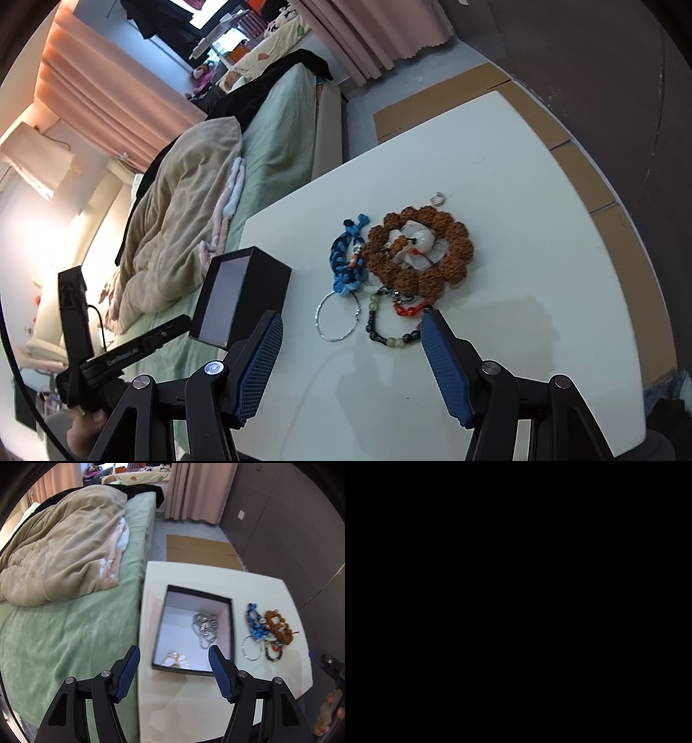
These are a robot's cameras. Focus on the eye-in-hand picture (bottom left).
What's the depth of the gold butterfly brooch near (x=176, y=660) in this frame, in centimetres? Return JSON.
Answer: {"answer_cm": 19.7}
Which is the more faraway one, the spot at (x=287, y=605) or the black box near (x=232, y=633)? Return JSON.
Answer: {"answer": "spot at (x=287, y=605)"}
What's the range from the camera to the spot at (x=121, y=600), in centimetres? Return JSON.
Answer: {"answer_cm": 24.3}
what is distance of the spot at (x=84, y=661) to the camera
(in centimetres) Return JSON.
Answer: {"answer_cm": 17.5}
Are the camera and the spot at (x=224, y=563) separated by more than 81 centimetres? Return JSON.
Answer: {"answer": true}
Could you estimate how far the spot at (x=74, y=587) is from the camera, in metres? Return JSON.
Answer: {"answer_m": 0.206}
